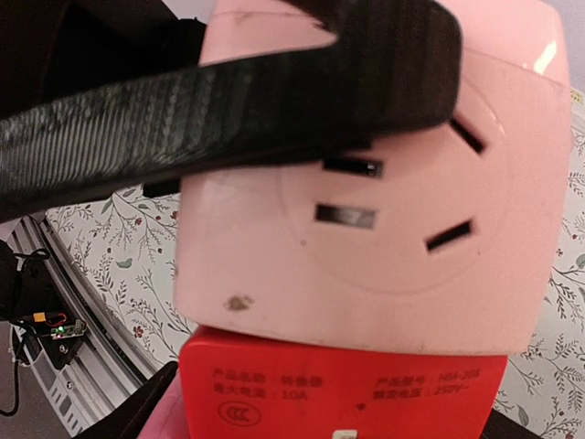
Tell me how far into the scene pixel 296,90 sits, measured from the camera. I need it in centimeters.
Approximately 3.0 cm.
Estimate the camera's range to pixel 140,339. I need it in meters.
I'd say 0.301 m.
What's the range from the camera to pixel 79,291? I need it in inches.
Roughly 13.4 in.
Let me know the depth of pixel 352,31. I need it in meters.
Depth: 0.029 m.
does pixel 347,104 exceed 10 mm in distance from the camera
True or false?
true
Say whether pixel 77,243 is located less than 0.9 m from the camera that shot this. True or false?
true
